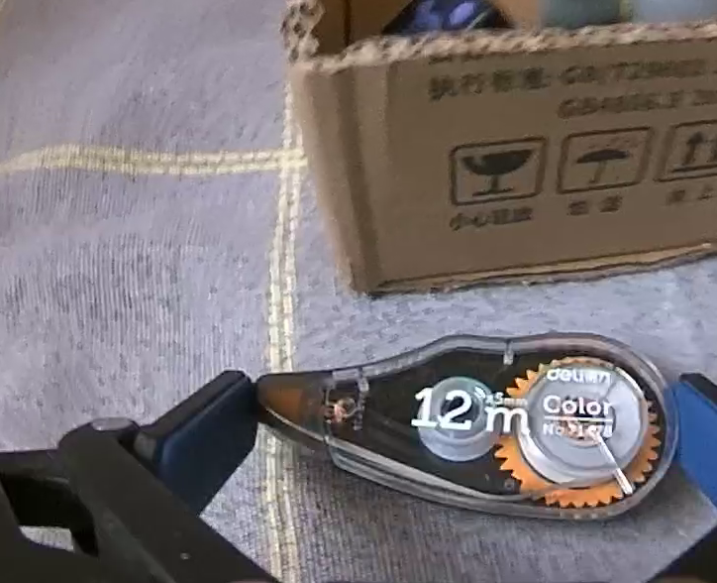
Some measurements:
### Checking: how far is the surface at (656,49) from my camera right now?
Approx. 12.4 cm.

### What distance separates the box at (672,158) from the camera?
Approx. 15.0 cm.

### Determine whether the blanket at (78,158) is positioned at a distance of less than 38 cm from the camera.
Yes.

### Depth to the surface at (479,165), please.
Approx. 14.9 cm.

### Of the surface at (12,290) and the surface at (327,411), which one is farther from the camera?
The surface at (12,290).

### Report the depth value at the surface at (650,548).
Approx. 14.6 cm.

